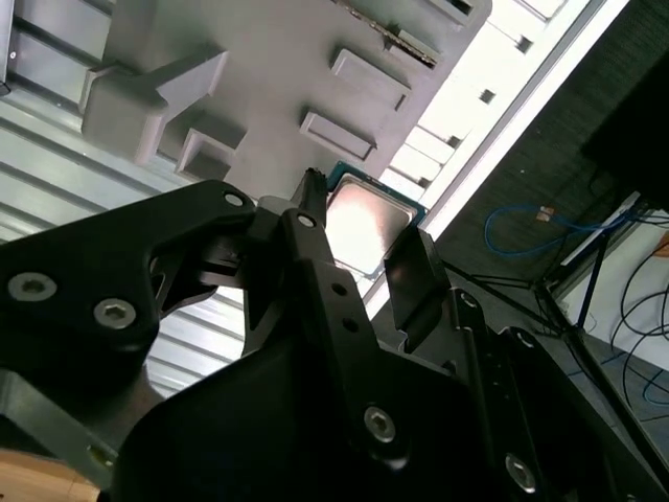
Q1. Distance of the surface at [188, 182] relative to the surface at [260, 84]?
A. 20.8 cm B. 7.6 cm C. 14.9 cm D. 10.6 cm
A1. D

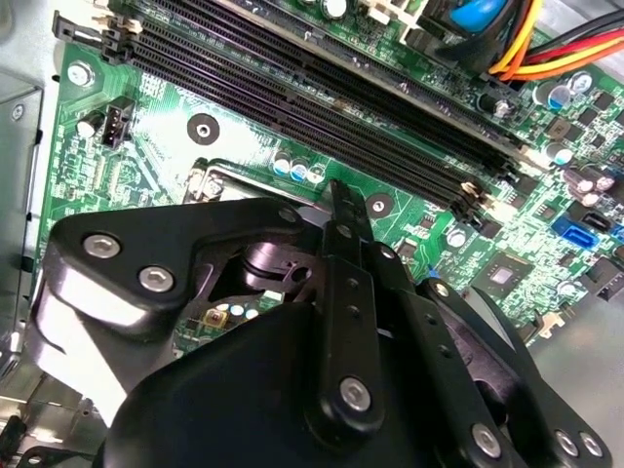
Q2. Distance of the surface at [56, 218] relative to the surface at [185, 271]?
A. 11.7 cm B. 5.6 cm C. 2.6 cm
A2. A

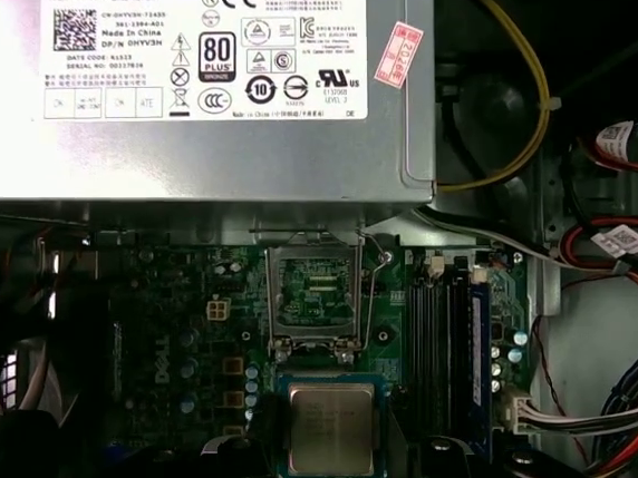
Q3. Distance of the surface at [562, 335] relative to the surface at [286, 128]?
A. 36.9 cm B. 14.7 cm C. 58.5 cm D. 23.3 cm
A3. D

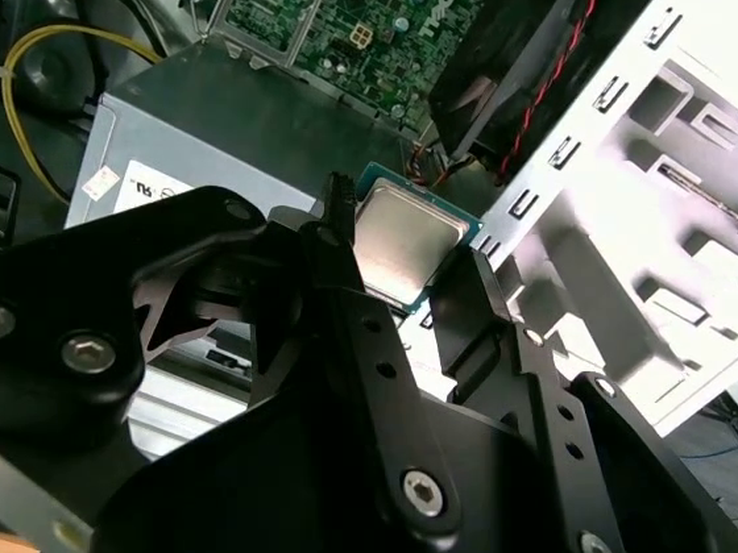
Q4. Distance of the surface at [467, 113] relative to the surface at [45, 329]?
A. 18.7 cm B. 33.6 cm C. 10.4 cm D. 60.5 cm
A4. A

